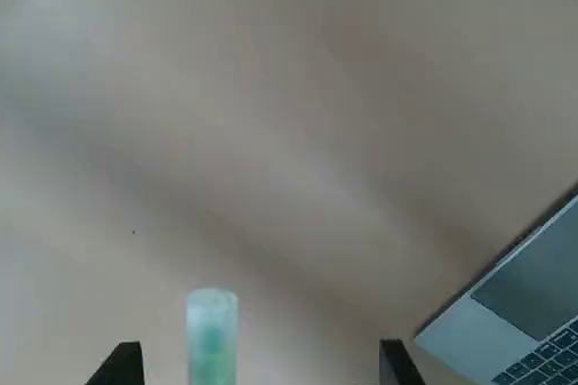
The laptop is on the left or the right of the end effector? Right
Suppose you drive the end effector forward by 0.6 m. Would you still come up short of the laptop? Nope
